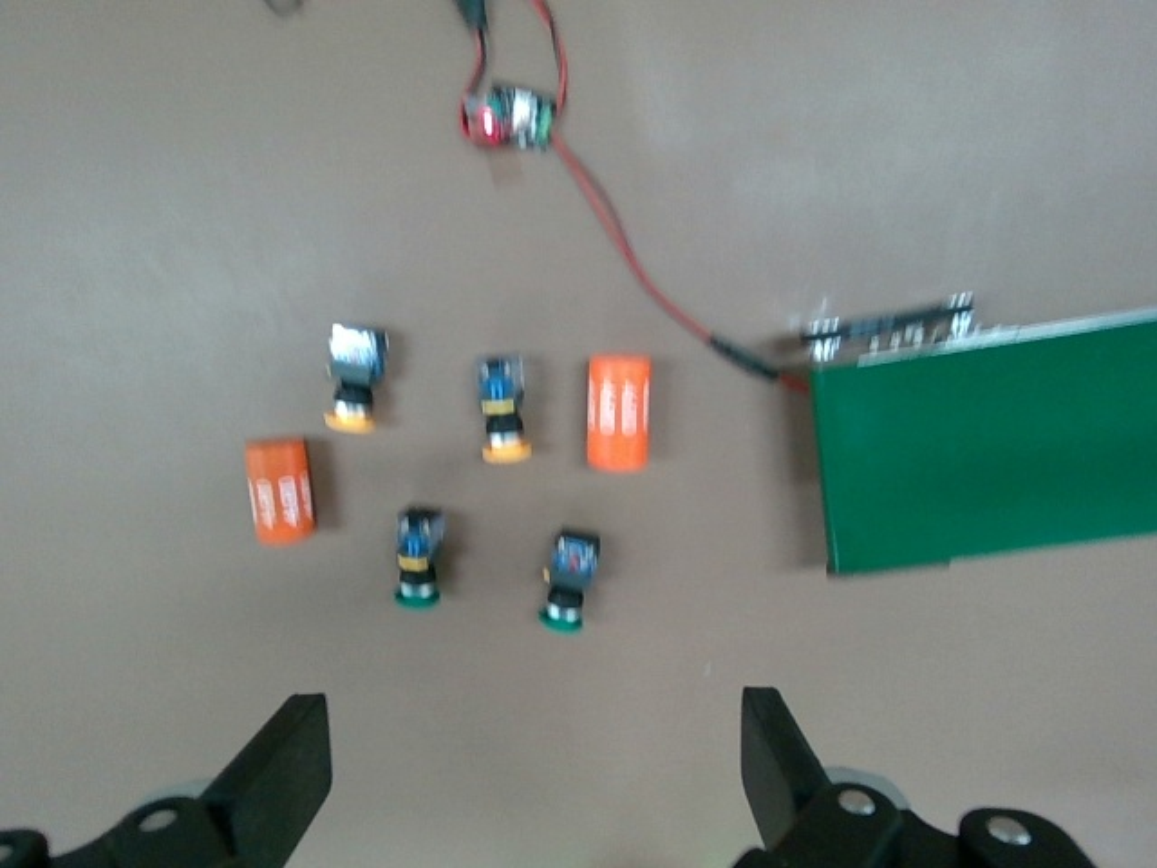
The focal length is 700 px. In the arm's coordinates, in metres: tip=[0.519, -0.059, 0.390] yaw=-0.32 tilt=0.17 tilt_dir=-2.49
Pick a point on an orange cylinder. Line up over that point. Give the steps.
Orange cylinder: pixel (617, 380)
Where the gripper would land: (617, 416)
Error right in the image ≈ 0.001 m
Error up in the image ≈ 0.027 m
Image right, in the arm's axes = (cos(yaw), sin(yaw)) = (cos(-0.32), sin(-0.32)) = (0.949, -0.315)
Image up, in the arm's axes = (-sin(yaw), cos(yaw)) = (0.315, 0.949)
Move = error right * image right + error up * image up = 0.001 * (0.949, -0.315) + 0.027 * (0.315, 0.949) = (0.009, 0.025) m
Target = tip + move = (0.519, -0.059) + (0.009, 0.025) = (0.528, -0.034) m
Length of the move = sqrt(0.009^2 + 0.025^2) = 0.027 m
Lined up before the move (within 0.02 m)? 0.027 >= 0.02, so no
